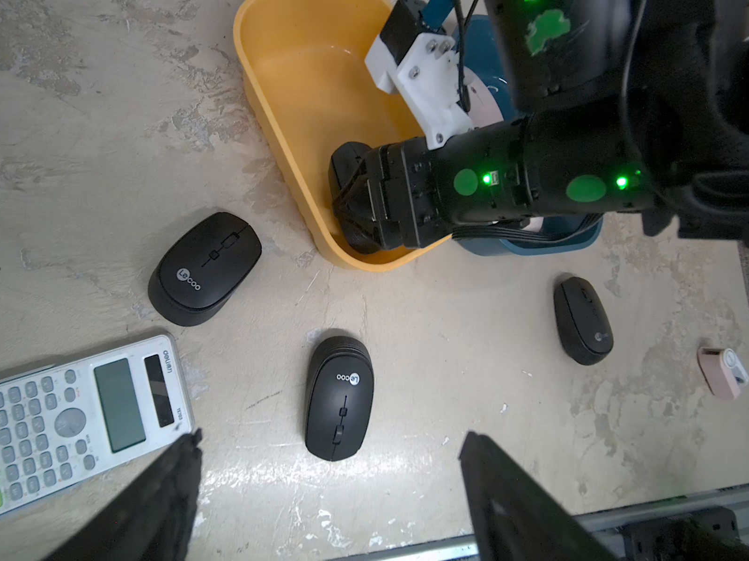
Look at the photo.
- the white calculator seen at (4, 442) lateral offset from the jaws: left by 22.0 cm
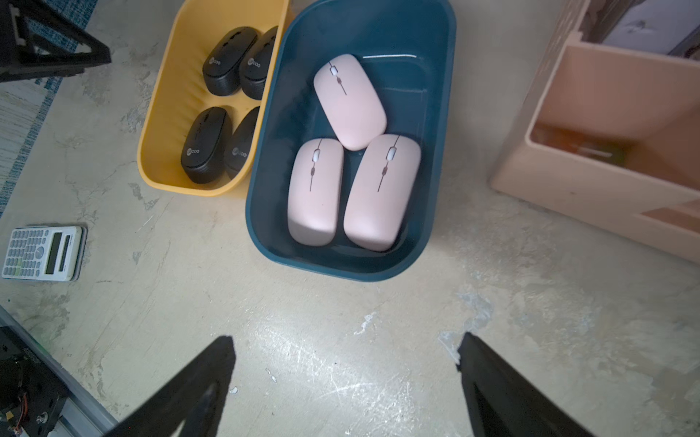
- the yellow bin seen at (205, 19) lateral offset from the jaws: left by 19.4 cm
